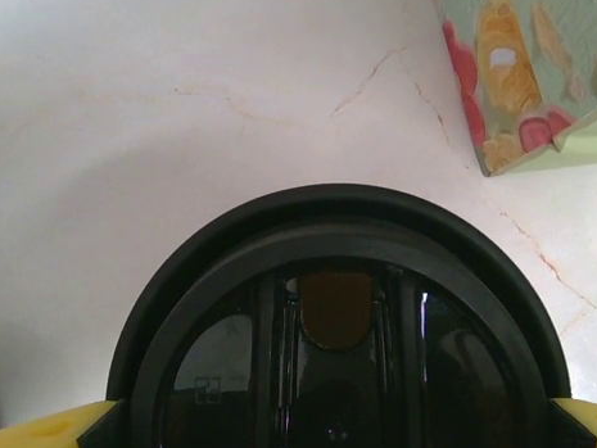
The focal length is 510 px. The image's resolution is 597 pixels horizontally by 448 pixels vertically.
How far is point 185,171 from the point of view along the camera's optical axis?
0.213 metres

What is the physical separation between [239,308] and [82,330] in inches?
5.70

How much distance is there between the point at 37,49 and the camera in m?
0.220

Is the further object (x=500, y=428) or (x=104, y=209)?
(x=104, y=209)

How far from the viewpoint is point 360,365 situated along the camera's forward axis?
3.42 inches

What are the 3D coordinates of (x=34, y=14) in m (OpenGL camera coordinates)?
(-0.112, 0.089, -0.222)

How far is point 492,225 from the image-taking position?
206 mm

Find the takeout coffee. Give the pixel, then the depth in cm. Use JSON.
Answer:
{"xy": [338, 354], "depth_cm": 8.7}

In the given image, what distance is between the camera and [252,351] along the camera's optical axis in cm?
8.7

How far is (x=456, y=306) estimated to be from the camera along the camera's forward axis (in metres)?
0.085

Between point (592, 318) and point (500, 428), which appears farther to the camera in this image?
point (592, 318)

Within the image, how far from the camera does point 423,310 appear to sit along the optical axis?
8.6 centimetres

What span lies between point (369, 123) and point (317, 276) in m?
0.137

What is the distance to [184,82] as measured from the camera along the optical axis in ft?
0.710

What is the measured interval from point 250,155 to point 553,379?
15.2 cm

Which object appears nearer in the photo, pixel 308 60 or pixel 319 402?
pixel 319 402

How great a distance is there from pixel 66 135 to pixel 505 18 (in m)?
0.175

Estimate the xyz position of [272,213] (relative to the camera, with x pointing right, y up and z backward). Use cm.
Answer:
(-0.5, 0.2, -9.5)
